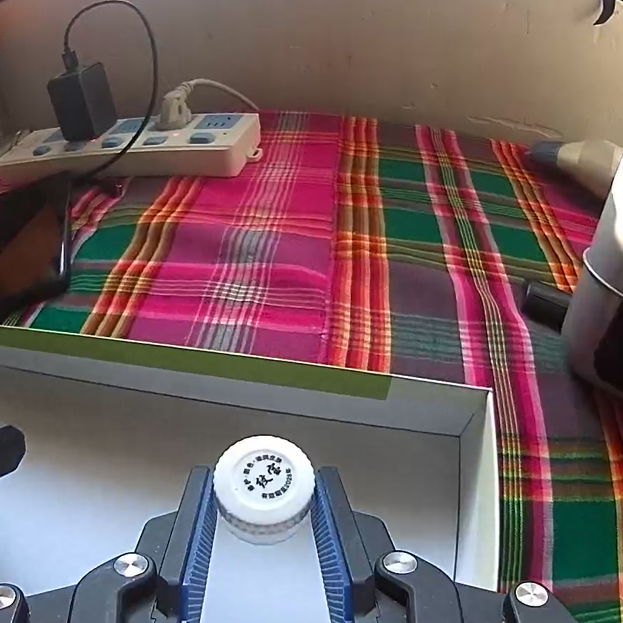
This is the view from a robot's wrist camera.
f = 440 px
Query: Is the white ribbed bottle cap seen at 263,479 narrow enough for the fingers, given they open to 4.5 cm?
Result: yes
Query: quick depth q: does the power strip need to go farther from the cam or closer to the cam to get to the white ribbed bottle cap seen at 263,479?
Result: closer
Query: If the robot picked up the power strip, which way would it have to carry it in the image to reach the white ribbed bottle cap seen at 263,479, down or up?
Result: down
